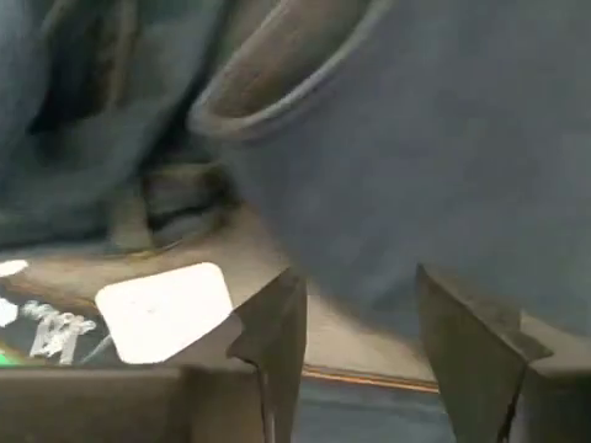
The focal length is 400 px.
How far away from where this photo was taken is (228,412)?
0.044 m

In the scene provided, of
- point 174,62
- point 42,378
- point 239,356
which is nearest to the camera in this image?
point 42,378

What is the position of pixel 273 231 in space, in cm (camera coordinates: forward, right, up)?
(17.5, -0.9, -0.5)

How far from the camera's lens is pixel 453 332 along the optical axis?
79mm

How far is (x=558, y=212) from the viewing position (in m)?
0.172

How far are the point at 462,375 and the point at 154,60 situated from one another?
152 millimetres

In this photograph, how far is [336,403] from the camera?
18.1 cm

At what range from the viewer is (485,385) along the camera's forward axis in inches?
2.64

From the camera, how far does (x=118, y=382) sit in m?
0.034

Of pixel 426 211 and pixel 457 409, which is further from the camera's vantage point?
pixel 426 211

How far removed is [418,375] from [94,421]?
0.172 metres

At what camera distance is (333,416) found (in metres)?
0.180

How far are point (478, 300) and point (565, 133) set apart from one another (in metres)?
0.138

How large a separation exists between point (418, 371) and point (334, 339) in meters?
0.042

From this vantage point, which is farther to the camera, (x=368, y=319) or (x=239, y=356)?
(x=368, y=319)

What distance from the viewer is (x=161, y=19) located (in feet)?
0.513

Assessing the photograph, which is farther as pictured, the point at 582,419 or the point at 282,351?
the point at 282,351

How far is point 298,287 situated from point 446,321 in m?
0.032

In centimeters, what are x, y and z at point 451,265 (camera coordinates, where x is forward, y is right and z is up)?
(17.5, 7.1, -2.0)

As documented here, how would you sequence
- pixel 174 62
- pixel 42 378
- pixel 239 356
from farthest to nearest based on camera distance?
pixel 174 62
pixel 239 356
pixel 42 378

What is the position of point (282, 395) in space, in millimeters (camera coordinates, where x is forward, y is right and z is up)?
(73, -2, -32)

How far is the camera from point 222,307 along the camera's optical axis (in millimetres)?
174
